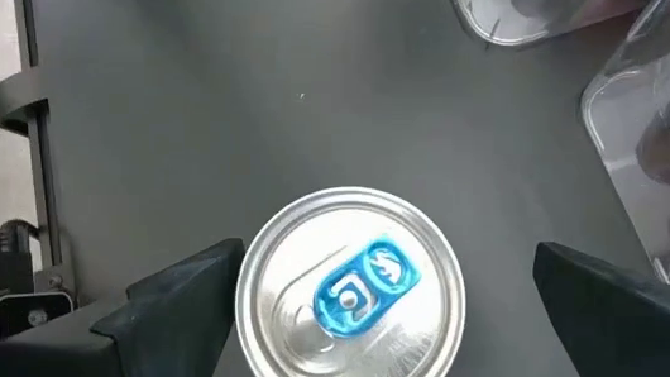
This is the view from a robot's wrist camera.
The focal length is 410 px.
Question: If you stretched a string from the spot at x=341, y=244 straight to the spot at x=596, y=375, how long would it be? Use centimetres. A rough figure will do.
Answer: About 6 cm

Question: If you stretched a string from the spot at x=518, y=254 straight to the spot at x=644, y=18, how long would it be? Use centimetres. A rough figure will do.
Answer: About 12 cm

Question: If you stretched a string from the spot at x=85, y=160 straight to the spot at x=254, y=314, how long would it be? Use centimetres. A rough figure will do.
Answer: About 22 cm

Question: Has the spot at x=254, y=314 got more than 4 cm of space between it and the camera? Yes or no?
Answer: Yes

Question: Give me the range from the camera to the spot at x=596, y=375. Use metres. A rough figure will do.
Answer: About 0.08 m

